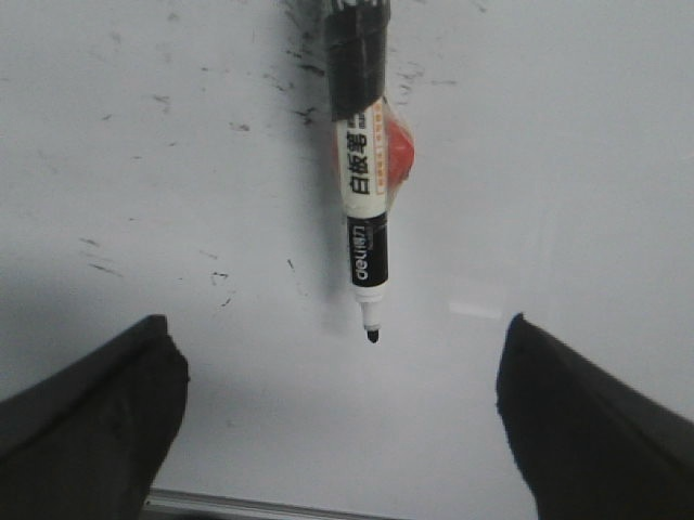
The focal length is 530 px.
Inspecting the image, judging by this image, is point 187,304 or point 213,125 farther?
point 187,304

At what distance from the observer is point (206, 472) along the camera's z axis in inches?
11.98

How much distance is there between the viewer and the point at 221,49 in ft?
0.590

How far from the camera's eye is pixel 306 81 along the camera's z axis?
7.30 inches

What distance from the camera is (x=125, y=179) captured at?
202 millimetres

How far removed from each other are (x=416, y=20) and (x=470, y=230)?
8.5 cm

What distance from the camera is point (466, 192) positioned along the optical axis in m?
0.209

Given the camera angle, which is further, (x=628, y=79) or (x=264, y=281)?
(x=264, y=281)

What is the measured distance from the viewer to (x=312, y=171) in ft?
0.661

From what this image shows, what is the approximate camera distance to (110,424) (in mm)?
83

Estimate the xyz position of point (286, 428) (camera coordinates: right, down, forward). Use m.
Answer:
(-0.033, 0.103, 0.286)

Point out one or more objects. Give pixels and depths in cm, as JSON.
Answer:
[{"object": "whiteboard", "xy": [565, 163], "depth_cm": 20.4}, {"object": "marker", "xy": [363, 206], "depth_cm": 17.7}]

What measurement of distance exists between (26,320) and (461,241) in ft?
0.629

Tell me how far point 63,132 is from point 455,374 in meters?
0.202

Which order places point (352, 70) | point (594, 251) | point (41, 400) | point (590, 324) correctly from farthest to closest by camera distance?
point (590, 324) > point (594, 251) > point (352, 70) > point (41, 400)

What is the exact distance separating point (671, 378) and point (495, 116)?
6.67 inches

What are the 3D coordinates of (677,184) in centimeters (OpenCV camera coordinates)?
(12.9, -2.0, 21.0)

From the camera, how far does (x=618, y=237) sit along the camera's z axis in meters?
0.222
